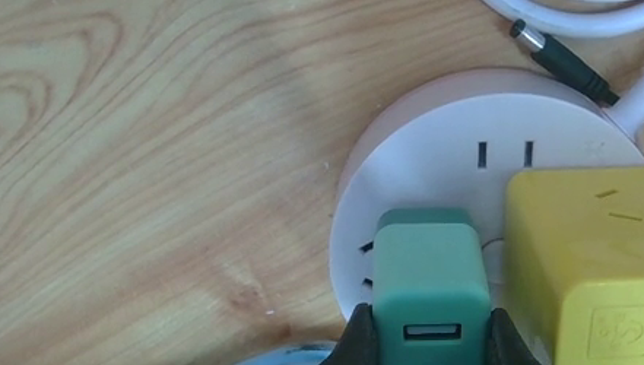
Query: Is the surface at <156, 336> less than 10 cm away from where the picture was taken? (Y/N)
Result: N
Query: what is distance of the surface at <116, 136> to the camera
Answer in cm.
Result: 20.8 cm
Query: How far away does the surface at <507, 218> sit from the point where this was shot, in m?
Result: 0.165 m
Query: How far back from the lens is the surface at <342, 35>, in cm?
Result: 18.8 cm
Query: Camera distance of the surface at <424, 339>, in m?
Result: 0.128 m
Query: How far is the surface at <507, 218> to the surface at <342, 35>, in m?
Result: 0.071 m
